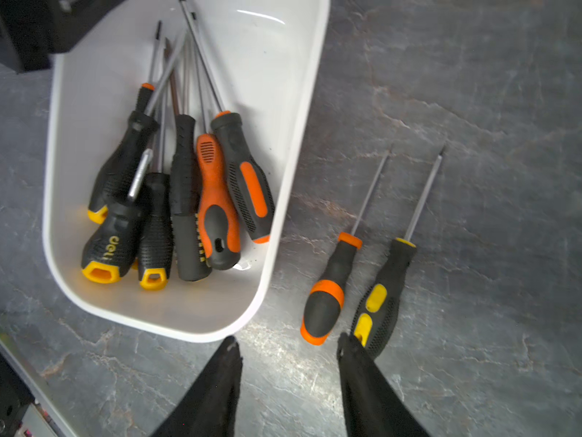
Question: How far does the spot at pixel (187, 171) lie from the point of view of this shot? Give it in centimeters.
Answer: It's 18.9 centimeters away.

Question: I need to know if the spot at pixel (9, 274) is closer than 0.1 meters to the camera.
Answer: no

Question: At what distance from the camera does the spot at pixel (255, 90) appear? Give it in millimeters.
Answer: Depth: 207 millimeters.

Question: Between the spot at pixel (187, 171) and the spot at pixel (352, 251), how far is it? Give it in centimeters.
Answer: Just about 13.8 centimeters.

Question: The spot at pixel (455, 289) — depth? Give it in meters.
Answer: It's about 0.178 meters away.

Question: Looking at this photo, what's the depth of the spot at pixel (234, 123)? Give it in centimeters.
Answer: Looks like 18.7 centimeters.

